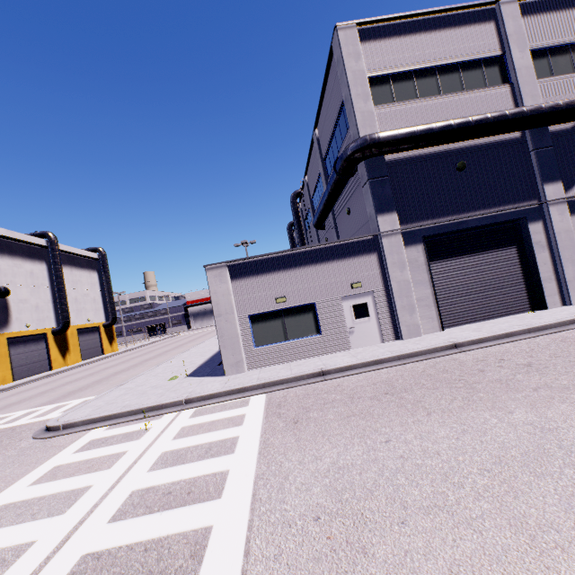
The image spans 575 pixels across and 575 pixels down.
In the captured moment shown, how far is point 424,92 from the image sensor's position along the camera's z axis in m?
13.8

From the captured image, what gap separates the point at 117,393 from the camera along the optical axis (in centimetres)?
1328

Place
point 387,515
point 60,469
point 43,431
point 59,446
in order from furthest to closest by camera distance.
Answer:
point 43,431
point 59,446
point 60,469
point 387,515

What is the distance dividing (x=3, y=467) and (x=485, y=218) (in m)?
19.7

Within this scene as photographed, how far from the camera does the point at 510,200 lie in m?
13.5

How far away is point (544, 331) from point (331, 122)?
15416 millimetres

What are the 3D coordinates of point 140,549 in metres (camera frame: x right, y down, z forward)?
(-2.03, 3.62, 3.97)

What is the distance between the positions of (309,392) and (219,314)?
5.51m

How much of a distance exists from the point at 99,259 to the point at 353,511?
52.6 meters

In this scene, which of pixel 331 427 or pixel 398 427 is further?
pixel 331 427

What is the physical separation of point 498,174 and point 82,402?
22993 mm

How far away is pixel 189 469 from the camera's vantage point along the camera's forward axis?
19.2ft

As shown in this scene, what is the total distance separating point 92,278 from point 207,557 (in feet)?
164

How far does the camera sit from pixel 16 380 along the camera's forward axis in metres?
29.3

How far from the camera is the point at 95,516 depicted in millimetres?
4906

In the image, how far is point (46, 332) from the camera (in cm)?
3366

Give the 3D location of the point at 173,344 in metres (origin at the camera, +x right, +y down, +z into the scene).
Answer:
(-16.08, 8.07, 40.69)

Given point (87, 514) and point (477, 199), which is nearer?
point (87, 514)

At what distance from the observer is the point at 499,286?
535 inches

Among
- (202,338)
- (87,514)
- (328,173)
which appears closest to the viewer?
(87,514)

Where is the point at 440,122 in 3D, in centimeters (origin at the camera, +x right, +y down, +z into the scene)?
(666, -717, 1250)

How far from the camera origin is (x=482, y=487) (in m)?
3.88

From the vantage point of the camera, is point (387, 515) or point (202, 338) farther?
point (202, 338)
